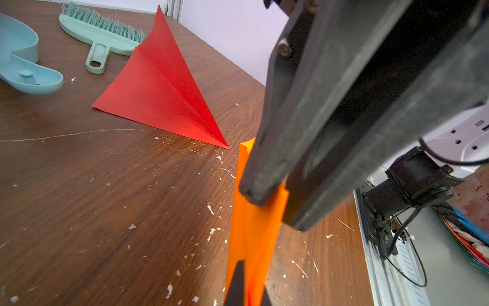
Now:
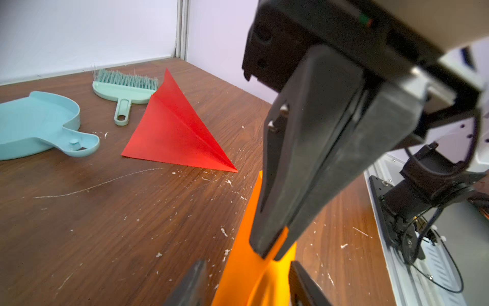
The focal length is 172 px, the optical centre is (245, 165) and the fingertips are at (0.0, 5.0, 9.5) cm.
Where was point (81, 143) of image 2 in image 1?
[36, 78]
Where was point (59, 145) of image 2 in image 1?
[5, 75]
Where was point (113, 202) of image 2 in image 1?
[77, 159]
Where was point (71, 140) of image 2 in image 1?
[22, 71]
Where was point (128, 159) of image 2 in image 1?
[100, 113]
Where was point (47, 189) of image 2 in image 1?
out of view
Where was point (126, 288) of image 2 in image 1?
[87, 262]
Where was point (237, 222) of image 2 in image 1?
[225, 201]
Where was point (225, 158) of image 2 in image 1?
[217, 132]
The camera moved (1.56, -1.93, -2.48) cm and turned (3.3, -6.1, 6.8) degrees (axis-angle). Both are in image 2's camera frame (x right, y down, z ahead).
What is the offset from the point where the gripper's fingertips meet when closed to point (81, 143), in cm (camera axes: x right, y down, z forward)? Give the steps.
In image 1: (36, 78)
Lens distortion: small, but non-square pixels can throw off triangulation
Estimated depth ≈ 21.4 cm
Right of the camera = (x - centre x) × depth / focal length = (81 - 245) × 21.4 / 172 = -20.4 cm
Down from the camera = (y - centre y) × depth / focal length = (143 - 165) × 21.4 / 172 = -2.7 cm
From the fingertips = (right, down, depth) - fingertips = (-20.4, -2.7, 21.4) - (0.0, 5.0, 9.5) = (-20.4, -7.7, 11.9) cm
Between the fingers? no
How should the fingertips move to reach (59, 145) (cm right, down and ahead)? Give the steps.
In image 1: (5, 75)
Lens distortion: small, but non-square pixels can throw off triangulation
Estimated depth ≈ 21.0 cm
Right of the camera = (x - centre x) × depth / focal length = (59 - 245) × 21.0 / 172 = -22.7 cm
Down from the camera = (y - centre y) × depth / focal length = (145 - 165) × 21.0 / 172 = -2.4 cm
From the fingertips = (right, down, depth) - fingertips = (-22.7, -2.4, 21.0) - (0.0, 5.0, 9.5) = (-22.7, -7.4, 11.5) cm
Between the fingers? no
